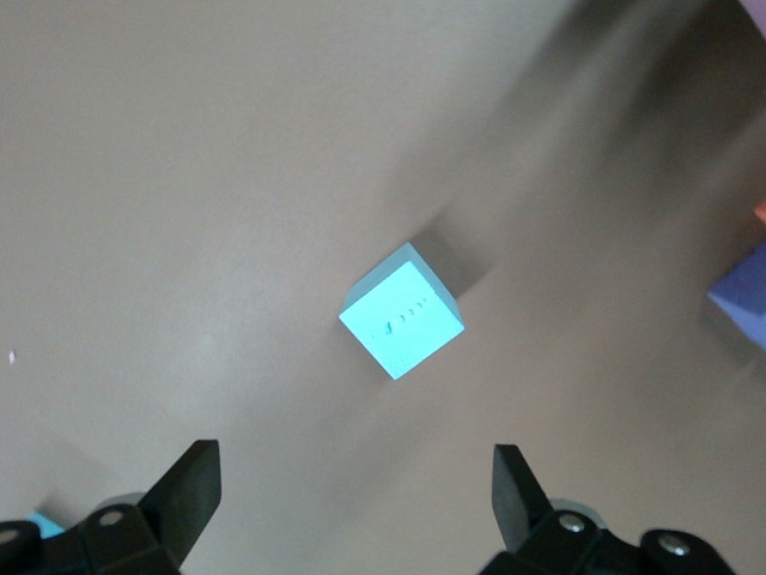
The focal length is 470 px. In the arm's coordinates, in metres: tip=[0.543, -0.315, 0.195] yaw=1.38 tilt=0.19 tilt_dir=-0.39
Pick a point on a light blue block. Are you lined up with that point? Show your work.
Light blue block: at (401, 312)
Spot straight below the gripper: (378, 329)
Gap right in the image: about 0.015 m
Gap up in the image: about 0.012 m
Image right, in the arm's axes = (cos(yaw), sin(yaw)) = (cos(1.38), sin(1.38)) = (0.190, 0.982)
Image up, in the arm's axes = (-sin(yaw), cos(yaw)) = (-0.982, 0.190)
Move = gap right * image right + gap up * image up = 0.015 * (0.190, 0.982) + 0.012 * (-0.982, 0.190) = (-0.009, 0.017) m
New position = tip + move = (0.543, -0.315) + (-0.009, 0.017) = (0.534, -0.298) m
Length of the move = sqrt((-0.009)^2 + 0.017^2) = 0.019 m
Lined up (within 0.02 m)? 0.019 < 0.02, so yes
